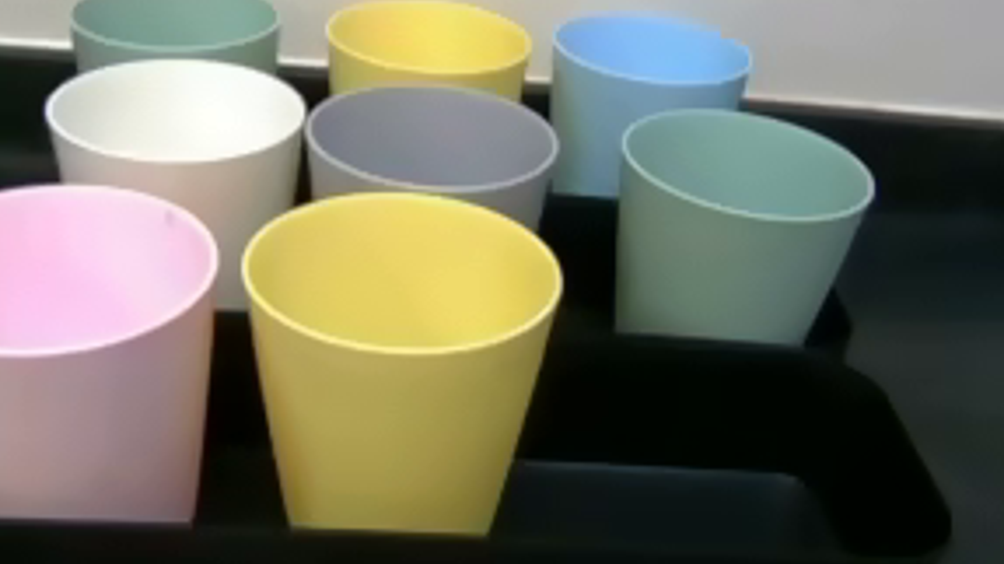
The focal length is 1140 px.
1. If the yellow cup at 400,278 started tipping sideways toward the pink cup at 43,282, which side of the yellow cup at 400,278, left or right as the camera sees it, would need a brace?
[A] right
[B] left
B
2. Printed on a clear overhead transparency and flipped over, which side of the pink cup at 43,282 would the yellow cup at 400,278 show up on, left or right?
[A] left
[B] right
A
